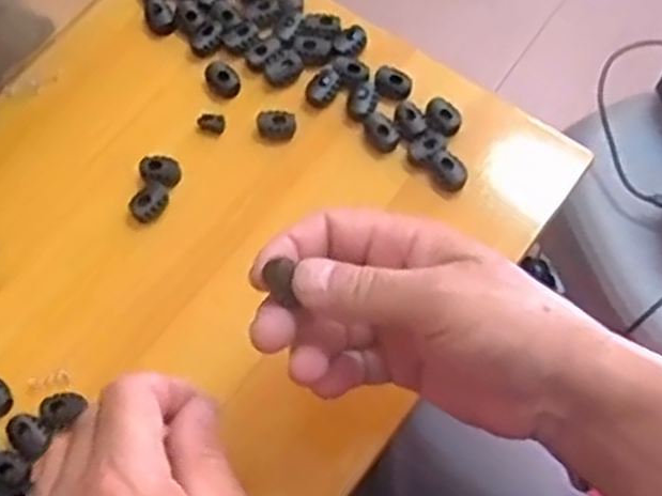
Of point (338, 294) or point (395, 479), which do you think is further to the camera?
point (395, 479)

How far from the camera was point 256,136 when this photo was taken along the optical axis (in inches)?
19.28

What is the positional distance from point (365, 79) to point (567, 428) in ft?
0.788

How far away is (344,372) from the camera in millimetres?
373

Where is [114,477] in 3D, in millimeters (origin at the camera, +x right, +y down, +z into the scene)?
(-73, 77, 293)

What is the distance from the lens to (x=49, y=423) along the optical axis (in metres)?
0.422

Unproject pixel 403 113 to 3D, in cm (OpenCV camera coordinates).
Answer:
(4.1, -7.5, 48.0)

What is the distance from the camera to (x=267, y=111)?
0.487 meters

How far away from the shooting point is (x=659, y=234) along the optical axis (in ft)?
2.165

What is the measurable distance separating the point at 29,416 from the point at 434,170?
24.1 cm

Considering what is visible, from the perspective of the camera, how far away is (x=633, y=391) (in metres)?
0.321

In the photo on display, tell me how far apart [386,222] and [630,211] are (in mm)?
377

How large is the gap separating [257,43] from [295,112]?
0.051 metres

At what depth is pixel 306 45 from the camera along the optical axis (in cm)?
49.9

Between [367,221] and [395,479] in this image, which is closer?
[367,221]

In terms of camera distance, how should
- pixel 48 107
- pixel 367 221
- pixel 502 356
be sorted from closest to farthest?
pixel 502 356 < pixel 367 221 < pixel 48 107

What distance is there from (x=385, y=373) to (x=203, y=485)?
0.100 metres

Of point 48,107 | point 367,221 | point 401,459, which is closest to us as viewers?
point 367,221

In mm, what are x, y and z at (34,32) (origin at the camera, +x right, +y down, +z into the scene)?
(-172, -125, 505)

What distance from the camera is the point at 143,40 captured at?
51.7cm

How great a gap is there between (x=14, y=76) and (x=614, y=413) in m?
0.381

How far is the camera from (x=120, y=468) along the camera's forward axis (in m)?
0.295

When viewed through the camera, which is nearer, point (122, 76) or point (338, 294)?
point (338, 294)
